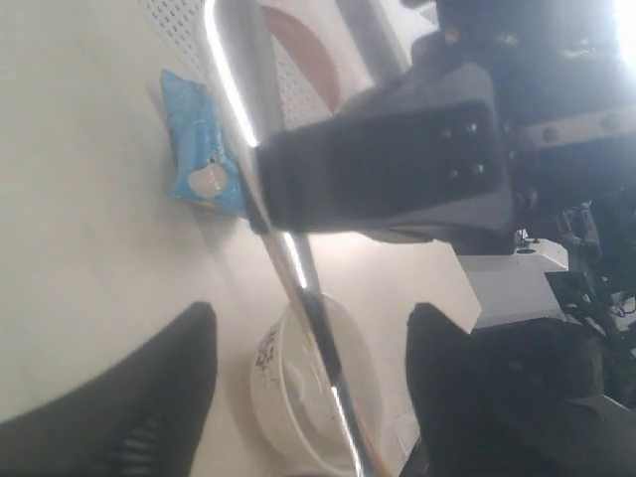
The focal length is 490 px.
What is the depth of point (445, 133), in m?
0.131
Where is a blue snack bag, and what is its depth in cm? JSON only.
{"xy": [206, 181], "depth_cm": 35.6}
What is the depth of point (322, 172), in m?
0.129
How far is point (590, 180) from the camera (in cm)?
14.7
